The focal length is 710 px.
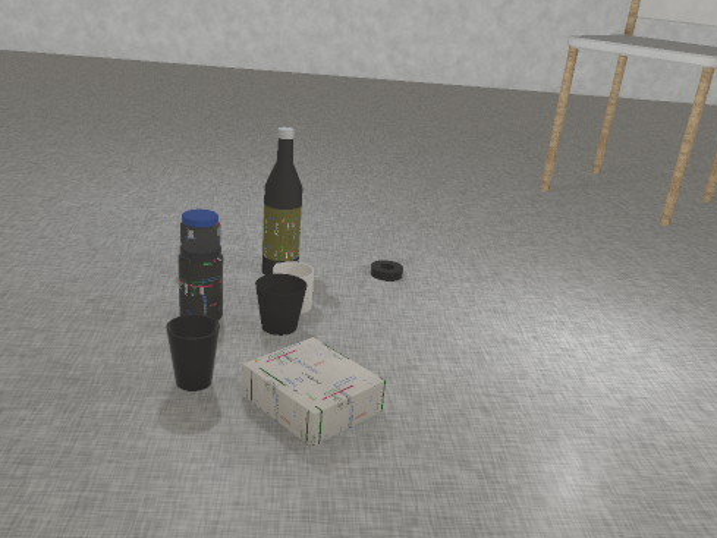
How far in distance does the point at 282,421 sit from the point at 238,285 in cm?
47.7

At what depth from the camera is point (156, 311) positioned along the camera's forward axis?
4.187 ft

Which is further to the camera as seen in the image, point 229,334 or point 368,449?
point 229,334

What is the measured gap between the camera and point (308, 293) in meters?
1.31

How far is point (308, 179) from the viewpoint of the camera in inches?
84.22

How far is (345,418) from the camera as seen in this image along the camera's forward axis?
98.6cm

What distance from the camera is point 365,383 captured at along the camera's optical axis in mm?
1013

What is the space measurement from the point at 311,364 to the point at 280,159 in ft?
1.62

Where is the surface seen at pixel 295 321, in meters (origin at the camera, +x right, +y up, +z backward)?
(-0.111, -0.093, -1.237)

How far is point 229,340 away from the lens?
3.943 ft

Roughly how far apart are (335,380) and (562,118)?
1.45 metres

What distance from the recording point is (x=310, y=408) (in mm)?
943

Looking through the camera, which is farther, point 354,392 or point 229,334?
point 229,334

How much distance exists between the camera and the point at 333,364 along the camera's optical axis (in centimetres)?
105.4

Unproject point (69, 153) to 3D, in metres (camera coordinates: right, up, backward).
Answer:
(-0.891, 0.356, -2.179)

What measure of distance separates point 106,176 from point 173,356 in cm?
112.6
